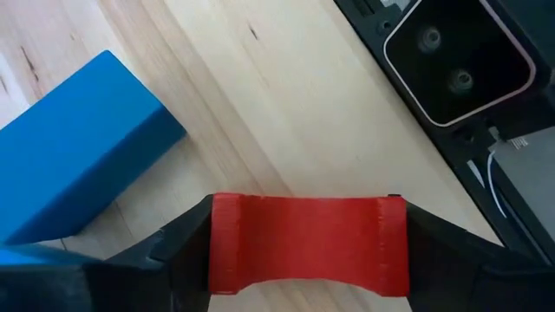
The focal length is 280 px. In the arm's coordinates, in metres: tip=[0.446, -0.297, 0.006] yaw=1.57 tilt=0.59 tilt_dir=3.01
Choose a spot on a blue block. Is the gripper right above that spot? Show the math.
Blue block: at (82, 148)
Spot straight below the gripper: (305, 207)
Offset right in the image ≈ -0.073 m
Offset up in the image ≈ 0.017 m
Image right, in the arm's axes = (cos(yaw), sin(yaw)) = (cos(1.57), sin(1.57)) = (0.001, 1.000)
Image up, in the arm's axes = (-sin(yaw), cos(yaw)) = (-1.000, 0.001)
Move = offset right × image right + offset up × image up = -0.073 × (0.001, 1.000) + 0.017 × (-1.000, 0.001) = (-0.017, -0.073) m
Goal = tip + move = (0.446, -0.297) + (-0.017, -0.073) = (0.429, -0.370) m
Distance to move = √((-0.017)² + (-0.073)²) = 0.075 m
Lined up (within 0.02 m)? 0.075 ≥ 0.02, so no
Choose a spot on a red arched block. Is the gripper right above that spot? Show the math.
Red arched block: at (309, 243)
Spot straight below the gripper: (305, 207)
Offset right in the image ≈ -0.002 m
Offset up in the image ≈ -0.012 m
Image right, in the arm's axes = (cos(yaw), sin(yaw)) = (cos(1.57), sin(1.57)) = (0.001, 1.000)
Image up, in the arm's axes = (-sin(yaw), cos(yaw)) = (-1.000, 0.001)
Move = offset right × image right + offset up × image up = -0.002 × (0.001, 1.000) + (-0.012) × (-1.000, 0.001) = (0.012, -0.002) m
Goal = tip + move = (0.446, -0.297) + (0.012, -0.002) = (0.458, -0.299) m
Distance to move = √(0.012² + (-0.002)²) = 0.012 m
Lined up (within 0.02 m)? 0.012 < 0.02, so yes
